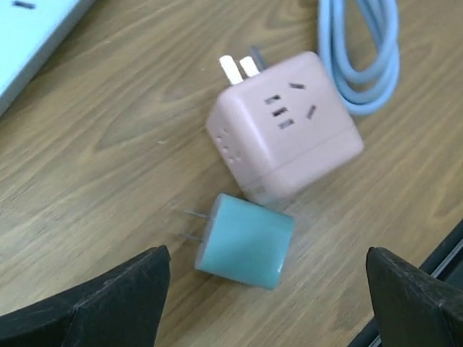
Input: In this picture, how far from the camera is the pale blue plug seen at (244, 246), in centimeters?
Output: The pale blue plug seen at (244, 246) sits about 20.0 centimeters away.
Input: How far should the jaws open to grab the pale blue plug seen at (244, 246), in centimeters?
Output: My estimate is 4.4 centimeters.
